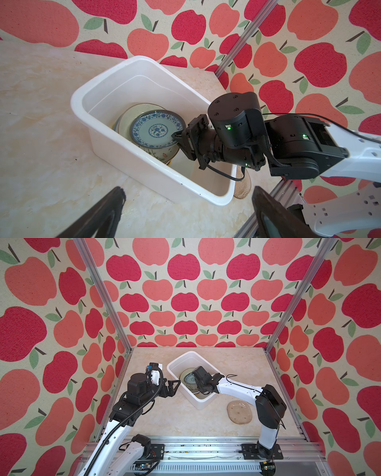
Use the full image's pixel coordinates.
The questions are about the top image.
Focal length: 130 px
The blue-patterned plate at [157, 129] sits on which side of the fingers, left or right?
Left

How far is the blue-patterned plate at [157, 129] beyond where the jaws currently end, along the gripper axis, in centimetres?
Around 25.3 cm

